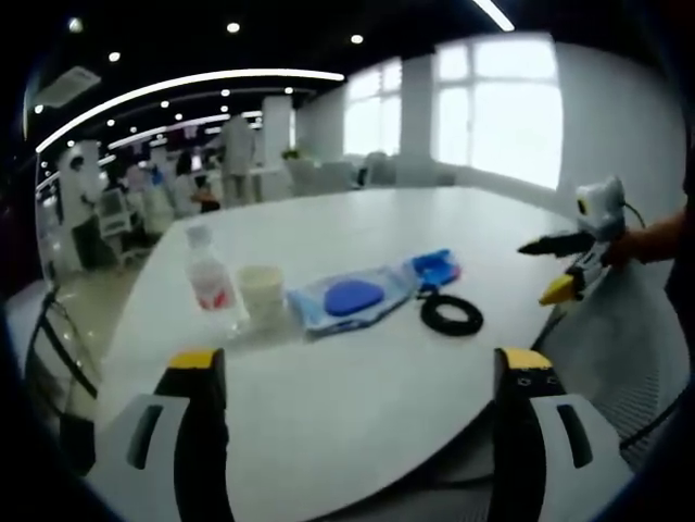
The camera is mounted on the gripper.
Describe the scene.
A white table in a large, bright room holds a clear bottle, a cup, a blue and white packet, a small blue item and a black ring-shaped object. Two gripper jaws reach in from the bottom, and a hand holds another gripper device at the right. People and chairs are visible in the blurry background, with large windows along the wall.

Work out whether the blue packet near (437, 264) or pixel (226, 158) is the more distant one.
pixel (226, 158)

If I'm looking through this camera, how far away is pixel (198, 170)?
2520 millimetres

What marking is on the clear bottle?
It has a red and white label.

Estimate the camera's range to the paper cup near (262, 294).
290 millimetres

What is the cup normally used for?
Holding drinks

